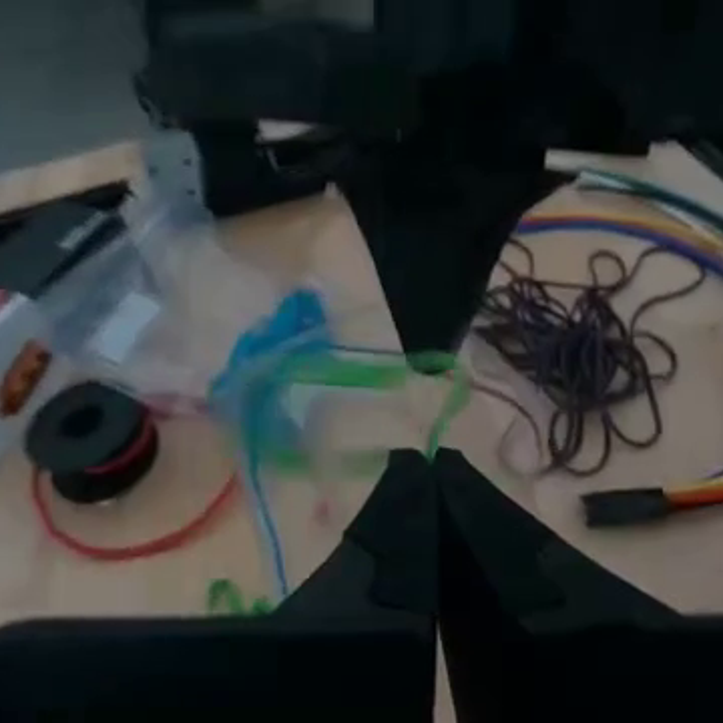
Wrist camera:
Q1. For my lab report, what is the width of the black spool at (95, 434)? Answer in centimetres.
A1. Around 7.0 cm

